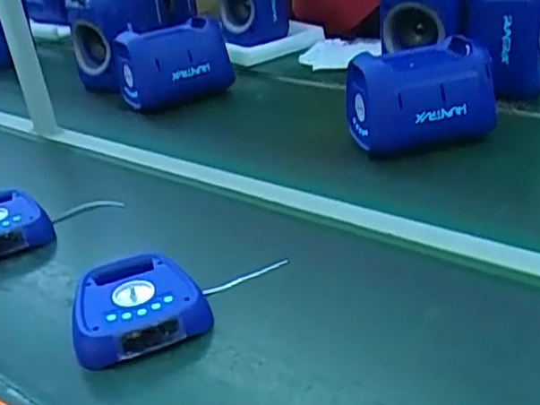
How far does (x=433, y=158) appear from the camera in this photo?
3.538ft

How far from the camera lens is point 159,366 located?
74.3cm

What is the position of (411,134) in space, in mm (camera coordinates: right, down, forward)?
(228, -109, 1047)

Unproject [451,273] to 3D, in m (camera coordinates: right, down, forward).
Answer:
(0.218, 0.085, 0.779)

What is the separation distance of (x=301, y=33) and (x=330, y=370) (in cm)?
80.9

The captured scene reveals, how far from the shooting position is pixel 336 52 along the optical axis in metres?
1.492

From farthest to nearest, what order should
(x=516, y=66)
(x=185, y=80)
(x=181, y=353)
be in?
(x=185, y=80), (x=516, y=66), (x=181, y=353)

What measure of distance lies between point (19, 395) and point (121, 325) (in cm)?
12.6

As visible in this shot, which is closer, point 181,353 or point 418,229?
point 181,353

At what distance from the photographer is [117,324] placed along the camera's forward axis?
2.494 ft

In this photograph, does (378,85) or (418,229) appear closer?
(418,229)

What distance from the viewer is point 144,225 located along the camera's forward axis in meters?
1.089

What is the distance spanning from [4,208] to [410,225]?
0.571m

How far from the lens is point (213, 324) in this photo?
2.624 feet

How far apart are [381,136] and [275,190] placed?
8.00 inches

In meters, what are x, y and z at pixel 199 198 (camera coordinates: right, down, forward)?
(-0.112, -0.006, 1.048)

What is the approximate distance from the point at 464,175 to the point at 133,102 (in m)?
0.701

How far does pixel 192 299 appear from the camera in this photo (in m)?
0.790

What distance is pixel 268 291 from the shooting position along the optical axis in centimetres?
84.5

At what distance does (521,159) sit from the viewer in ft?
3.571

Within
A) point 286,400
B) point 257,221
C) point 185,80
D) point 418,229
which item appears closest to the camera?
point 286,400

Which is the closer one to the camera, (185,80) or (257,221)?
(257,221)

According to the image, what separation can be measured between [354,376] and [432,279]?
169 millimetres
